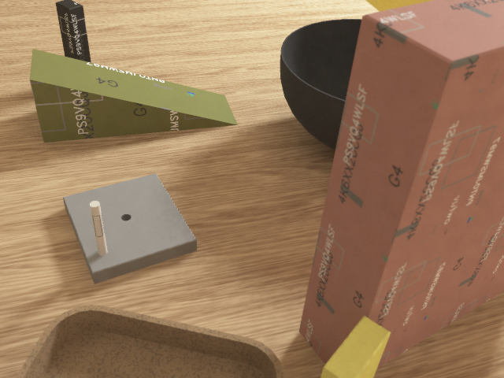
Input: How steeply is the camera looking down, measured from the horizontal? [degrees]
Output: 40
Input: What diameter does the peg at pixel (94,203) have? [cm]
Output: 0.5
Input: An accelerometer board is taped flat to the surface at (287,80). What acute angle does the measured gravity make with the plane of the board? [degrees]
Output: 5
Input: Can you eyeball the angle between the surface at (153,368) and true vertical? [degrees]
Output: 90
